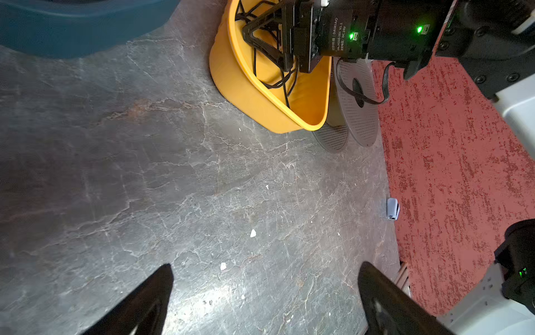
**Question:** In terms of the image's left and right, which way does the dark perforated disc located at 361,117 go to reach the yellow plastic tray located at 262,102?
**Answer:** Left.

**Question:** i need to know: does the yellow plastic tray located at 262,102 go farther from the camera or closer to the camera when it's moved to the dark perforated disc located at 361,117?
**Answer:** Farther.

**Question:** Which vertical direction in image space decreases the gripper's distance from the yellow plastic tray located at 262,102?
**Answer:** Up.

